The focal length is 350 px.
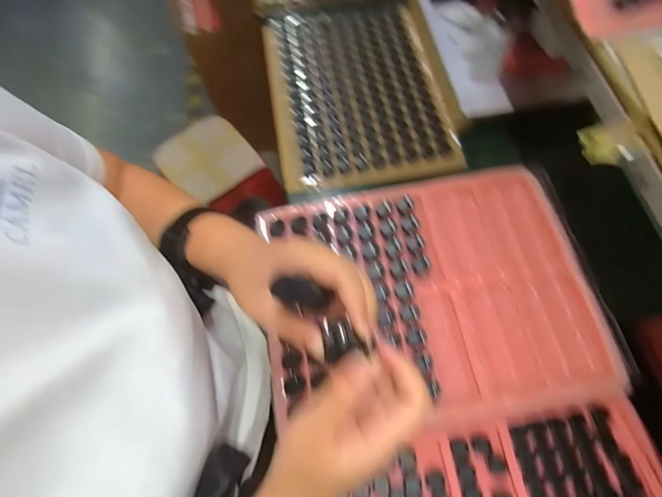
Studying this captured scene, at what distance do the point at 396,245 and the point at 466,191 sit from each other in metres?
0.167

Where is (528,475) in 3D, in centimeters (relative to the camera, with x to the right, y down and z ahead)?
(29.3, 33.6, 51.5)

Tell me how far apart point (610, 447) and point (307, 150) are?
0.720 metres

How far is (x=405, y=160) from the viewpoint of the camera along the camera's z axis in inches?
29.38

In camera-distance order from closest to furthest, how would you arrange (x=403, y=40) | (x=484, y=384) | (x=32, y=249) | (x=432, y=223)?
(x=32, y=249) → (x=484, y=384) → (x=432, y=223) → (x=403, y=40)

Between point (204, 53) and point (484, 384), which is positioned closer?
point (484, 384)

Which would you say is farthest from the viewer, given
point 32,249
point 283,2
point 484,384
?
point 283,2

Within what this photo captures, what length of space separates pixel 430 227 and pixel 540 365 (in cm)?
25.8

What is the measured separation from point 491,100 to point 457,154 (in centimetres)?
13.6

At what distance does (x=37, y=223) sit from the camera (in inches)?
8.02

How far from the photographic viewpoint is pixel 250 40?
1.099 metres

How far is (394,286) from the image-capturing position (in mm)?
548

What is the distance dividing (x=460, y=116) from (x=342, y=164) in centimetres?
26.3

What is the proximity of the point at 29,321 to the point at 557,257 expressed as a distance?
64.4 centimetres

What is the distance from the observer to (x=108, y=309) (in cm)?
21.6

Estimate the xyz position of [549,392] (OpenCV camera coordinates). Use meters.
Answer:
(0.307, 0.201, 0.487)

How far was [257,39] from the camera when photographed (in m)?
1.086

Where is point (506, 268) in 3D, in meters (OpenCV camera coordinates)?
(0.284, 0.032, 0.563)

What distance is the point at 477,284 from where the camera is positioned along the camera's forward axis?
1.818 feet

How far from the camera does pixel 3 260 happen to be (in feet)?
0.596

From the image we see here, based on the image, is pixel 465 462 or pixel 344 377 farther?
pixel 465 462

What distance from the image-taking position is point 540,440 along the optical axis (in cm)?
52.9

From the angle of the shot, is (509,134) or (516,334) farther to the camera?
(509,134)
